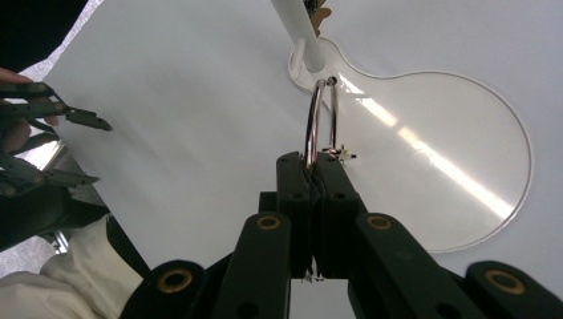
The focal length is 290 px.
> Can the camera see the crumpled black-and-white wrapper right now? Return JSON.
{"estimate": false}
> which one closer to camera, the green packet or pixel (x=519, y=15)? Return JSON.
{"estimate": null}
> Distance of pixel (x=121, y=99) from the lens? Report lengths in cm. Roughly is fine. Return JSON.
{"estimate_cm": 40}
> Can you estimate how far pixel (x=405, y=210) is from the pole @ (x=296, y=31)? Report lengths in cm. Roughly is fine. Return JSON.
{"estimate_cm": 19}
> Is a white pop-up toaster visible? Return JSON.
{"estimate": false}
> How far into the scene is pixel (x=542, y=278), counting from the camera? Report lengths in cm. Roughly is fine. Return JSON.
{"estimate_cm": 24}
